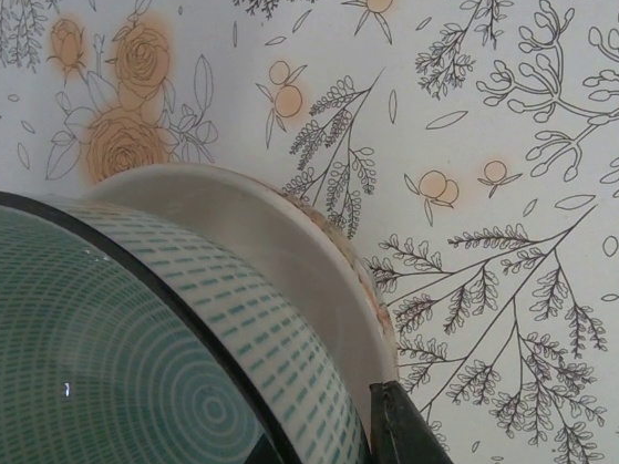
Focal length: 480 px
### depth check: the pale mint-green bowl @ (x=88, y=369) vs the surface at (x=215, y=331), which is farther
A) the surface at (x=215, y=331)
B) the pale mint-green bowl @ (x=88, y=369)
B

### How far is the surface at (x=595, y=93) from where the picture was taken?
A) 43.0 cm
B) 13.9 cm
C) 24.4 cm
B

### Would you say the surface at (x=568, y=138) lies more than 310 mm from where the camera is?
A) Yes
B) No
B

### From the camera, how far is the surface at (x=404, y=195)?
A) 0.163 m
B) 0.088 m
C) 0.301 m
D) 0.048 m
A

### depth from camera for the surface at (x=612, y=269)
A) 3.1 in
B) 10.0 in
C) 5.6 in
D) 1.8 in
C

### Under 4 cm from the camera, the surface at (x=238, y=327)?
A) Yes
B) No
B

